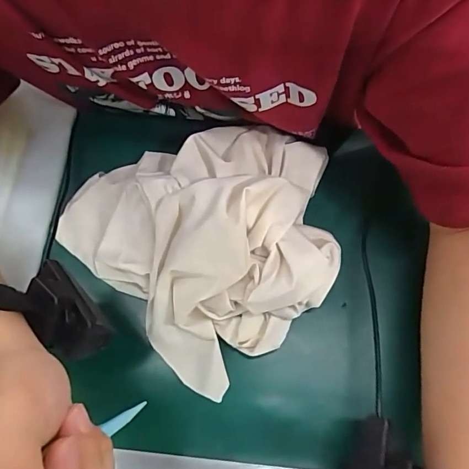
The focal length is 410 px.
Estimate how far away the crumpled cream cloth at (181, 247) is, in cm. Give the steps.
Opposite edges: (146, 314), (327, 153)
True size ≈ 19.4 cm
Size in pixels = sqrt((327 - 146)^2 + (314 - 153)^2) = 242 px
Distance from the camera = focal length * true size / size in pixels = 410 * 19.4 / 242 = 32.9 cm
